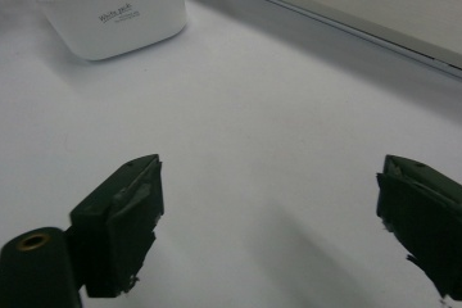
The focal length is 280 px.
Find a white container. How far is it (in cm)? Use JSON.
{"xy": [105, 28], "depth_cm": 21.3}
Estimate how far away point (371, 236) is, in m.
0.138
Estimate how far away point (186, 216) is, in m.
0.152
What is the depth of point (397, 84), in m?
0.197
